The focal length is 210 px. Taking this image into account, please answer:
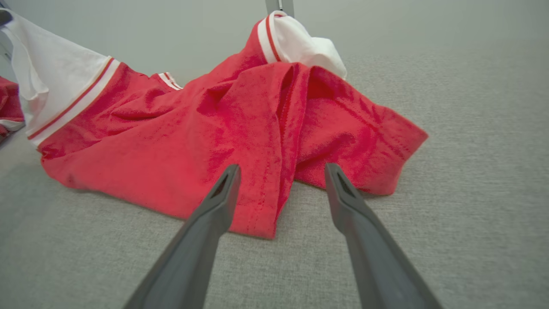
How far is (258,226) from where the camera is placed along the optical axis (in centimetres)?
14.5

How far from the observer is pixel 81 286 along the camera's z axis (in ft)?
0.494

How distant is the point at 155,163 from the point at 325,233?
161mm

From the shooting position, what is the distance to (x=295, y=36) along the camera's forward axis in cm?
19.9

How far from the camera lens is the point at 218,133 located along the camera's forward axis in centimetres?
18.7

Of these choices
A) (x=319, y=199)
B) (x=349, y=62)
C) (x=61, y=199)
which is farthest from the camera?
(x=349, y=62)

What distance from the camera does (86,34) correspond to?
0.767m

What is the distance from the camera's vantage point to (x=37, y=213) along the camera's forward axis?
0.206m

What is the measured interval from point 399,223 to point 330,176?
3.02 inches

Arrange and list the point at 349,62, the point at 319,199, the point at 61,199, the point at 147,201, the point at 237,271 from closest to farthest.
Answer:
the point at 237,271 → the point at 319,199 → the point at 147,201 → the point at 61,199 → the point at 349,62

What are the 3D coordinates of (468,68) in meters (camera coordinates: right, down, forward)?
(0.237, -0.106, 0.252)

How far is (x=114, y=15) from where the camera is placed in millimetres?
702

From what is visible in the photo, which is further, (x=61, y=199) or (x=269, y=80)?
(x=61, y=199)

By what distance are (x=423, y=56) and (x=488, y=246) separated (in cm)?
27.3

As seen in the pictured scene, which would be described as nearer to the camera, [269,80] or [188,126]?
[269,80]

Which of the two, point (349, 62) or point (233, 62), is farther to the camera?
point (349, 62)

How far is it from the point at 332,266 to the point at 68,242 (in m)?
0.219

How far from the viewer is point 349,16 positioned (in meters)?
0.583

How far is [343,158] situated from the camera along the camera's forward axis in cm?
15.5

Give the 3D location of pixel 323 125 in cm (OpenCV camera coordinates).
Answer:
(3.8, -2.2, 16.5)

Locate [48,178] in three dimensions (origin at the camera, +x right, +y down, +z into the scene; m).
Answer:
(-0.267, 0.029, 0.238)

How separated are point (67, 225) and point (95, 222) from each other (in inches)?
1.31

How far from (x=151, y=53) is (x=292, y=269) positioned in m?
0.913
